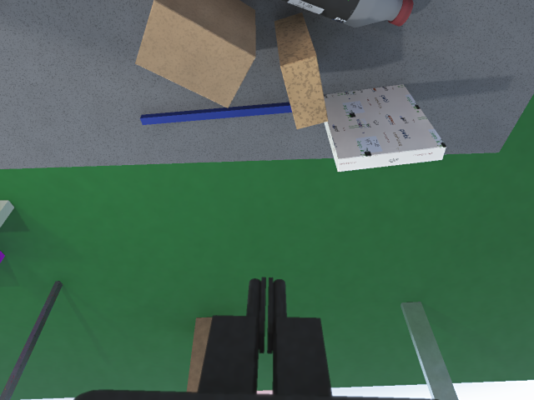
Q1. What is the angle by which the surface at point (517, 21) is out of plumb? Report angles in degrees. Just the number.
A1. 90

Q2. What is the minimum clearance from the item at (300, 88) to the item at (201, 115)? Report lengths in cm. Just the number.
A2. 4.1

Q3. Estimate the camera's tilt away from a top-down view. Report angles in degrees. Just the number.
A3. 45

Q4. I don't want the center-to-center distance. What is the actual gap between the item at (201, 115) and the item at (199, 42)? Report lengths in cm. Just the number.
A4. 8.2

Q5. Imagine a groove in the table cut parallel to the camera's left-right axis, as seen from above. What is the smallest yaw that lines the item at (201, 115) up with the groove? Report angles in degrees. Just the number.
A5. 4

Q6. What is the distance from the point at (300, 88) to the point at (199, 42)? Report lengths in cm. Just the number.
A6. 11.2

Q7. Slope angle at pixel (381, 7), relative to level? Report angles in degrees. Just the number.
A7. 30

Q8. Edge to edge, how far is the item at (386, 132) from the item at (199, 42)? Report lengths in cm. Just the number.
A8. 14.3

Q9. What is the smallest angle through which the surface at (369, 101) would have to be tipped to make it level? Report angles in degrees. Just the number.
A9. 90

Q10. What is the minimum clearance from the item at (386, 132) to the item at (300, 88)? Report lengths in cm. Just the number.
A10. 4.3

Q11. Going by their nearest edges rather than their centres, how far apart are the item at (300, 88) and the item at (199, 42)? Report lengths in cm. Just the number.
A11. 2.8

